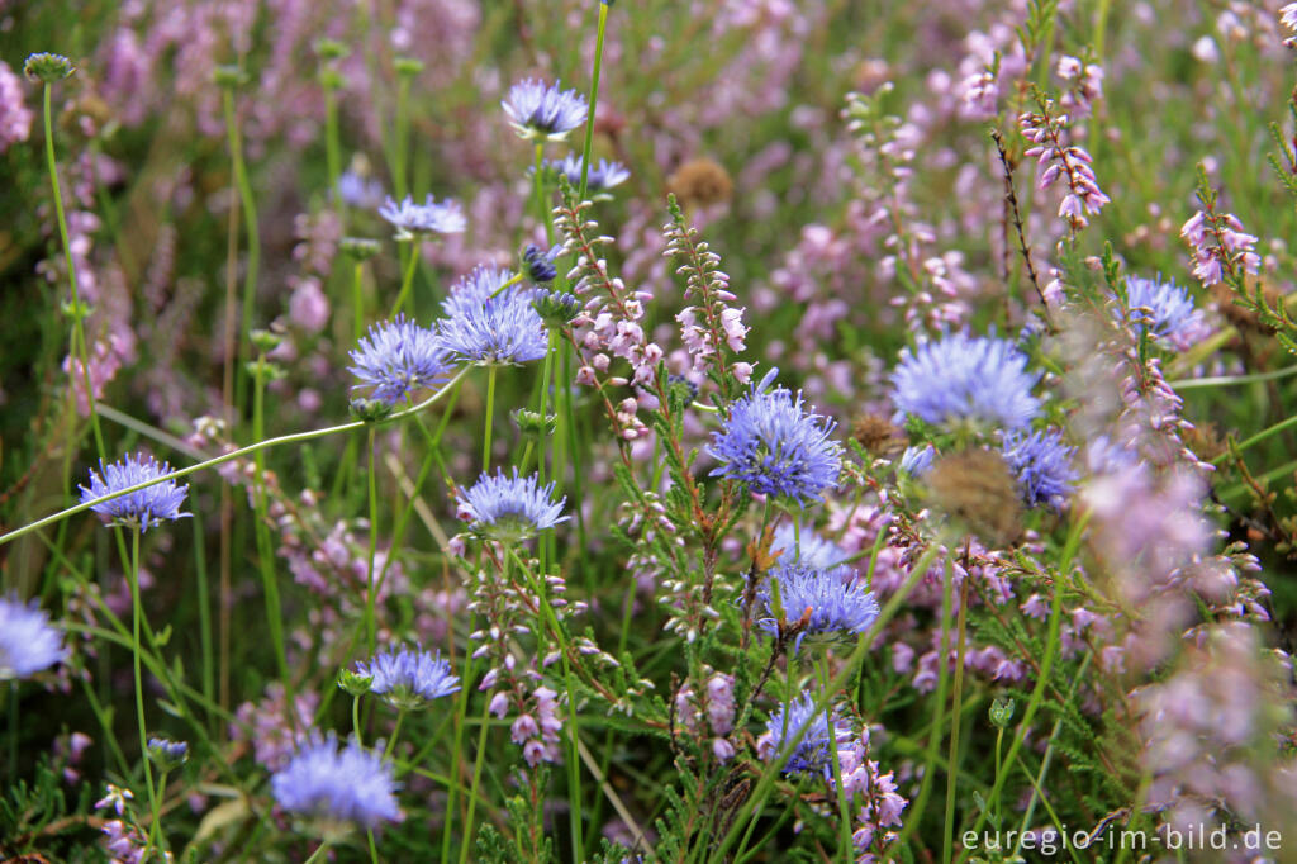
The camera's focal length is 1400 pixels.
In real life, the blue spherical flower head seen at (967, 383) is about 0.023m long.
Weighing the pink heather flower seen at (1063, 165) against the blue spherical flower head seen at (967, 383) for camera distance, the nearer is the blue spherical flower head.
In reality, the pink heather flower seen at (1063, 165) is 0.012m wide.
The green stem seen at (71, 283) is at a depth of 0.332m.
